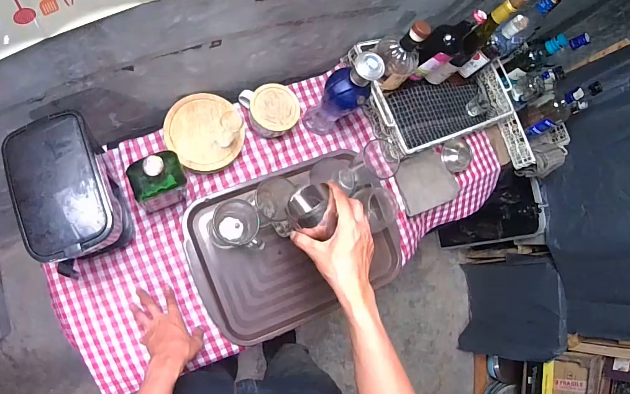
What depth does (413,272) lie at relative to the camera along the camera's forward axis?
1.62m

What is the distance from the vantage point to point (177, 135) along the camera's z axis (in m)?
0.68

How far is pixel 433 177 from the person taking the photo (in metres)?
0.84

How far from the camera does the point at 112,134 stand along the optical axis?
0.69 meters

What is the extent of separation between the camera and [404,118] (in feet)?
2.81

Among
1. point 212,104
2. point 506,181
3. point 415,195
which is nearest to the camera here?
point 212,104

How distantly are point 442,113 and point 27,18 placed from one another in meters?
0.87

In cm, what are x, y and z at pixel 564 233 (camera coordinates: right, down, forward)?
(87.3, 12.4, 111.8)

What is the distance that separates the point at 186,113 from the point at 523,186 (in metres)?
1.11

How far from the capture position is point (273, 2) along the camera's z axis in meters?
0.51

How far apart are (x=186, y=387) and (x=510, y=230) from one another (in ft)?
4.00

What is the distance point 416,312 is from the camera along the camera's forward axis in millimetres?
1604

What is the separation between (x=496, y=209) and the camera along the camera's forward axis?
1269 millimetres

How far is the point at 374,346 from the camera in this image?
0.47 meters

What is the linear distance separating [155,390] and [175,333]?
0.13 meters

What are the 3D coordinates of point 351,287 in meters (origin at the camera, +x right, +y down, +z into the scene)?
(0.050, 0.117, 0.493)

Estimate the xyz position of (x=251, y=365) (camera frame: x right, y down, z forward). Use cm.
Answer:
(-22.3, 64.1, 133.8)

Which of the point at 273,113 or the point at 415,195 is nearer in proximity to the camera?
the point at 273,113

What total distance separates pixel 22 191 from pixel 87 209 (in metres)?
0.10

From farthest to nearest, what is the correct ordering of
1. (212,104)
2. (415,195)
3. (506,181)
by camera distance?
(506,181), (415,195), (212,104)

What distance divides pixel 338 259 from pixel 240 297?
0.30 meters

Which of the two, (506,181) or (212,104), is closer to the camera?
(212,104)
